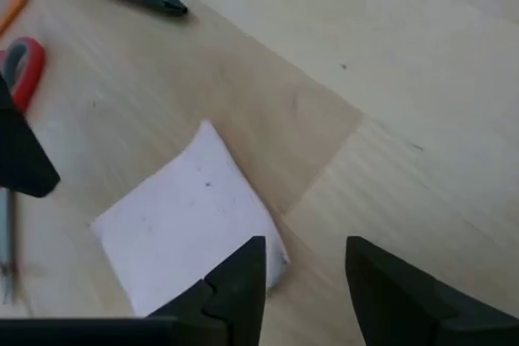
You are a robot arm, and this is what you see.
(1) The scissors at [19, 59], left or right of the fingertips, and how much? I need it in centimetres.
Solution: 19.4 centimetres left
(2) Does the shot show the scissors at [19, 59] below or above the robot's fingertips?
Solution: Above
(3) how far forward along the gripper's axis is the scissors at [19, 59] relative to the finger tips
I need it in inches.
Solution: Roughly 6.5 inches
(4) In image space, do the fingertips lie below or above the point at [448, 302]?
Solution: Above
